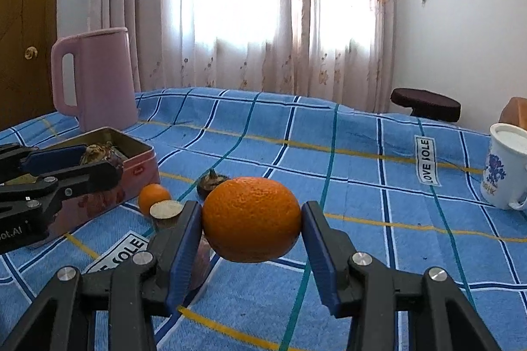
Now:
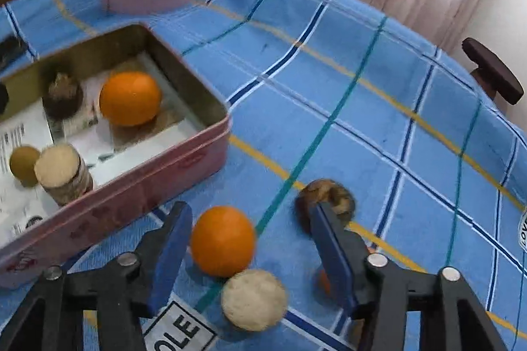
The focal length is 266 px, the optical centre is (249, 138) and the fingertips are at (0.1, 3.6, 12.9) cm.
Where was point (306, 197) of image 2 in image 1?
[200, 181]
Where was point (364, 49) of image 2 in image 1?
[246, 117]
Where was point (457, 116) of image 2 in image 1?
[321, 128]
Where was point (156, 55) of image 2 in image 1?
[118, 144]
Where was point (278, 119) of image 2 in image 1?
[190, 162]
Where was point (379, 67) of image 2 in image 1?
[257, 123]
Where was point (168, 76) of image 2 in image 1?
[124, 152]
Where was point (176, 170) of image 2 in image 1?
[130, 175]
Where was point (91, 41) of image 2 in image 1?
[77, 138]
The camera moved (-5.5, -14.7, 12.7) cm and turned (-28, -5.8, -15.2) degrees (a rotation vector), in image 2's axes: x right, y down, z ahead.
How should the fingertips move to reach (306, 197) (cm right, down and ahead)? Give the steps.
Same point in image 1: (200, 181)
Lens distortion: small
Corrected for the turn = (200, 181) rotated by (28, 5.8, 15.2) degrees = (234, 37)
Parallax in y = 37 - 197 = -160 px
Pixels from centre = 37 - 138 = -101 px
Depth = (focal length × move down - pixels from centre × move ahead) / parallax = (266 × (-14.7) - (-101) × 12.7) / (-160) = (-3910.2 - (-1282.7)) / (-160) = -2627.5 / (-160) = 16.4 cm
Right of the camera ≈ 3.6 cm
Down from the camera ≈ 3.8 cm
From the fingertips = (right, down, depth) - fingertips = (3.6, 3.8, 16.4) - (0.1, 3.6, 12.9) = (3.5, 0.2, 3.5) cm
Between the fingers? no
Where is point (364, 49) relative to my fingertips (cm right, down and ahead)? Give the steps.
Same point in image 1: (246, 117)
Lens distortion: too large to triangulate
Depth ≈ 27.8 cm
Right of the camera ≈ 13.5 cm
Down from the camera ≈ -10.4 cm
From the fingertips = (right, down, depth) - fingertips = (13.5, -10.4, 27.8) - (0.1, 3.6, 12.9) = (13.4, -14.0, 14.9) cm
Between the fingers? no
